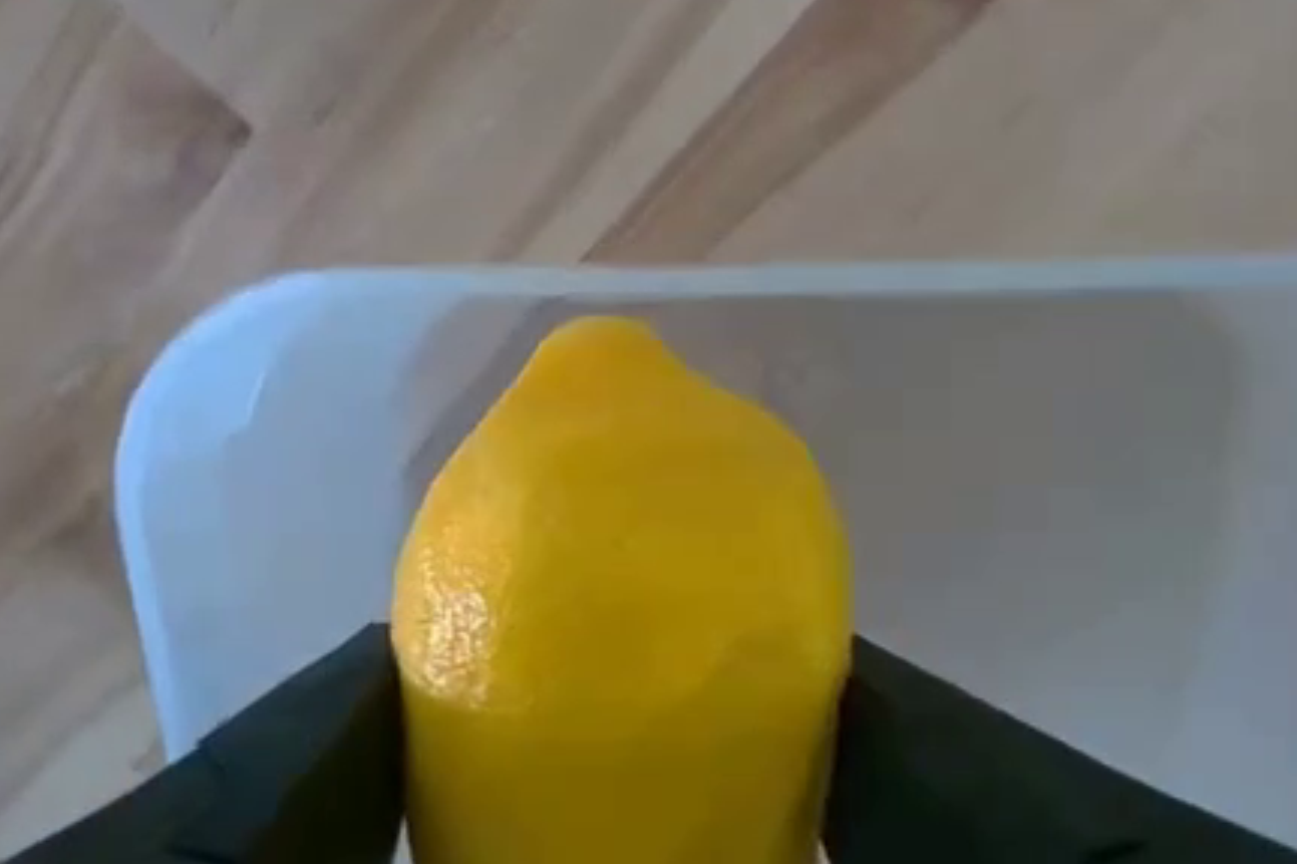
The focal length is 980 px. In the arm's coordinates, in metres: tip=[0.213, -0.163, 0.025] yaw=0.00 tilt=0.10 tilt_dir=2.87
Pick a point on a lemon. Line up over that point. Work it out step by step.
Lemon: at (615, 669)
Where the gripper would land: (614, 674)
Offset right in the picture ≈ 0.000 m
Offset up in the picture ≈ 0.014 m
Picture right, in the arm's axes = (cos(yaw), sin(yaw)) = (cos(0.00), sin(0.00)) = (1.000, 0.000)
Picture up, in the arm's axes = (-sin(yaw), cos(yaw)) = (0.000, 1.000)
Move = offset right × picture right + offset up × picture up = 0.000 × (1.000, 0.000) + 0.014 × (0.000, 1.000) = (0.000, 0.014) m
Goal = tip + move = (0.213, -0.163) + (0.000, 0.014) = (0.213, -0.149) m
Distance to move = √(0.000² + 0.014²) = 0.014 m
Already lined up (within 0.02 m)? 0.014 < 0.02, so yes
